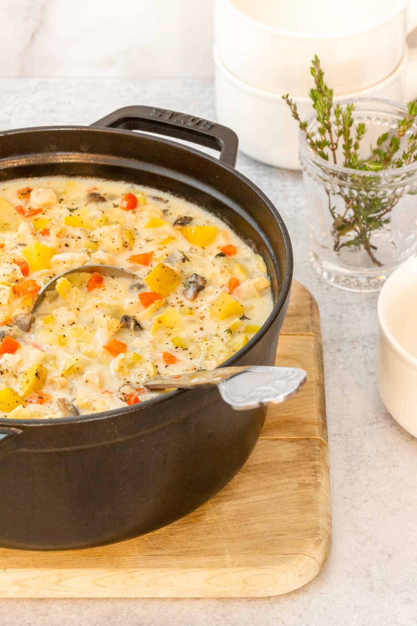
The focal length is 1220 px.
Prompt: Distance of the pot handle @ (176, 128) from the lens? In cm, please.
Response: around 96.1cm

Prompt: How far is the spot at pixel (366, 344) located from the metal ladle @ (225, 379)? In cm, please.
Response: around 30.7cm

Prompt: Compute the norm of the vector from the spot at pixel (328, 239) to the pot handle @ (176, 128). In cm, please.
Response: around 17.6cm

Prompt: Find how much deeper the spot at pixel (328, 239) is than the spot at pixel (46, 384) in this image. In cm, please.
Response: around 21.3cm

Prompt: How far are the spot at pixel (391, 298) and the spot at pixel (46, 384) from each other? In cm, please.
Response: around 27.1cm

Prompt: Which is the closer of the two, the spot at pixel (391, 298) or the metal ladle @ (225, 379)?
Response: the metal ladle @ (225, 379)

